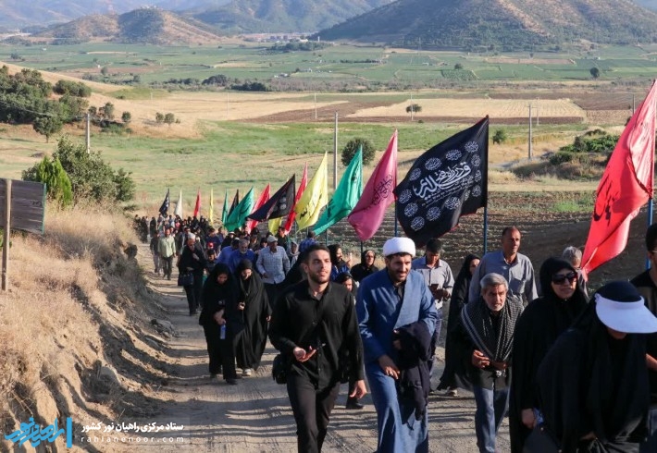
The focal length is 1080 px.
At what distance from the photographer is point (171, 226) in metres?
29.2

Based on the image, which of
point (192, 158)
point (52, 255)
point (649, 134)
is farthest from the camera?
point (192, 158)

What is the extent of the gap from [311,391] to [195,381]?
5.33 m

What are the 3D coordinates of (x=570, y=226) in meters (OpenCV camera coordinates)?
(6.60, -0.01, 29.50)

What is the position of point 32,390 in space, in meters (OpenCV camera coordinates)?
(-2.30, 1.28, 8.41)

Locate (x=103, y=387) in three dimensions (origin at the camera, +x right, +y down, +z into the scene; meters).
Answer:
(-2.24, 1.60, 10.74)

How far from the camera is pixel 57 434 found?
333 inches

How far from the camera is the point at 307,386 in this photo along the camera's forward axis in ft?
24.6

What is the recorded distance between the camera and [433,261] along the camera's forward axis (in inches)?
413

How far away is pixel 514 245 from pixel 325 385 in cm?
209

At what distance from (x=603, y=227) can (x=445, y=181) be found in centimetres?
267

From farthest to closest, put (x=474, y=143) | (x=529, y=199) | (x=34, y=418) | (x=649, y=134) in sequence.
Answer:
(x=529, y=199)
(x=474, y=143)
(x=649, y=134)
(x=34, y=418)

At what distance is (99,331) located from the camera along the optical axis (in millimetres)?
12789

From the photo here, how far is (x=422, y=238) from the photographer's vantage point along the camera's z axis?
1195 cm

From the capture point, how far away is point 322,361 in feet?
24.6

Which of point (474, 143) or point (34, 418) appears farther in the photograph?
point (474, 143)

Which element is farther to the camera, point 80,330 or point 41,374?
point 80,330

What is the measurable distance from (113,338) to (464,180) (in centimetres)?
466

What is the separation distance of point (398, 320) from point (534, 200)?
117 feet

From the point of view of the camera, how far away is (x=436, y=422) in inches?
382

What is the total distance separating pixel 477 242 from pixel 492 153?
44791 mm

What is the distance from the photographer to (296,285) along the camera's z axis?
24.8 ft

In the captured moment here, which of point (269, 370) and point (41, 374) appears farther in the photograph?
point (269, 370)
